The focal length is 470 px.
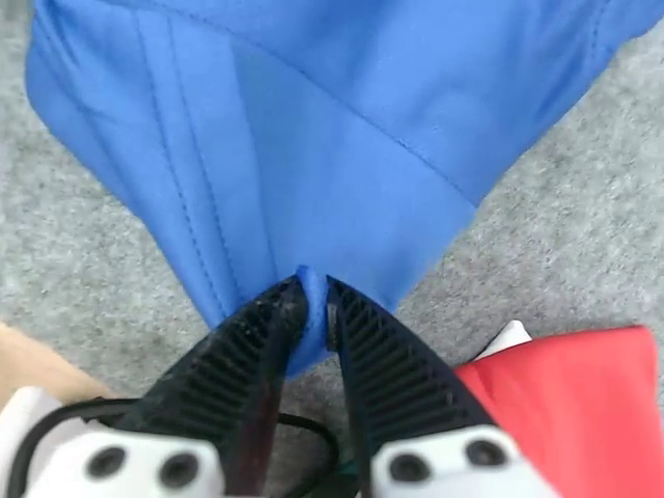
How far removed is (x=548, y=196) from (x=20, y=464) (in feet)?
0.655

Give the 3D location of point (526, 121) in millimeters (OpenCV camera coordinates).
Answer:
(70, -42, 166)

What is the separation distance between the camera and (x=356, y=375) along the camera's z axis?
9.9 cm

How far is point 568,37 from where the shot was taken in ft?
0.523

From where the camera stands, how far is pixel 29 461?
5.49 inches

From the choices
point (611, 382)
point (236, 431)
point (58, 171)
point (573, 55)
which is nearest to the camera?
point (236, 431)

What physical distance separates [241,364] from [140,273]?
0.071 meters

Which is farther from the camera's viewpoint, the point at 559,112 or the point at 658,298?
the point at 658,298

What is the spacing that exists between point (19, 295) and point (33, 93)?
0.063 metres

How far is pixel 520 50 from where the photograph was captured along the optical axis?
0.157m

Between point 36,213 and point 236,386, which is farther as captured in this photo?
point 36,213

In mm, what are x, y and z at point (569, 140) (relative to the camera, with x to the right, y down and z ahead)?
(91, -38, 178)

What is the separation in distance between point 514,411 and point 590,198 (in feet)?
0.292

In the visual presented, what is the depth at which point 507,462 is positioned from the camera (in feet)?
0.243

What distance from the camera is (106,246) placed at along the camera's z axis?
0.489 feet

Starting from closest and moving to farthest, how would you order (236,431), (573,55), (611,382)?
(236,431)
(573,55)
(611,382)

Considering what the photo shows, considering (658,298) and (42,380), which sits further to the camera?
(658,298)

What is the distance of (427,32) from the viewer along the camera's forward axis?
14.9 centimetres

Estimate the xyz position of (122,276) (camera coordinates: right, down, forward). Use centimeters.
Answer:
(-6.6, 1.1, 15.3)

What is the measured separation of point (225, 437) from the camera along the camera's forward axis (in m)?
0.083

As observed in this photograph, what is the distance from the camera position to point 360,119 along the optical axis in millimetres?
152

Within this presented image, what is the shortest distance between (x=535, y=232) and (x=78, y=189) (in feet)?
0.542

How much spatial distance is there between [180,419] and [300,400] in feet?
0.345
